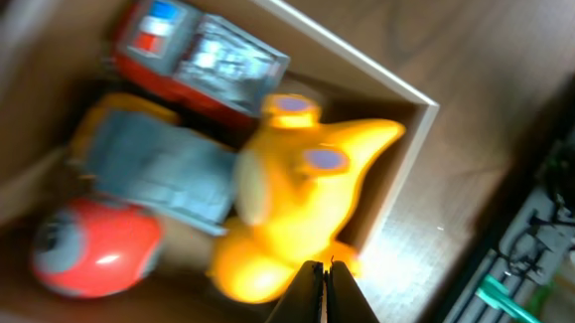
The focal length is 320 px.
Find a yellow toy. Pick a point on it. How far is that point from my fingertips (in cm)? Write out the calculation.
Where the fingertips would meet: at (317, 277), depth: about 9.5 cm
Yellow toy: at (305, 161), depth: about 14.4 cm
Forward = object depth - fingertip depth = 14.4 - 9.5 = 4.9 cm
Right of the fingertips: about -0.6 cm
Down from the fingertips: about -3.5 cm
Total distance = sqrt(forward^2 + right^2 + down^2) = sqrt(4.9^2 + (-0.6)^2 + (-3.5)^2) = 6.1 cm
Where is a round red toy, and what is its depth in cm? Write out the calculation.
Position in the image: (97, 242)
Edges: (88, 297), (105, 200)
Span in pixels = sqrt((105 - 88)^2 + (297 - 200)^2) = 98 px
Real span: about 5.4 cm
Depth = focal length * real span / span in pixels = 320 * 5.4 / 98 = 17.6 cm
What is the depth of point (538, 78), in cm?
32.4
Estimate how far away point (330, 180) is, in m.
0.141
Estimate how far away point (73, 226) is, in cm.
15.9
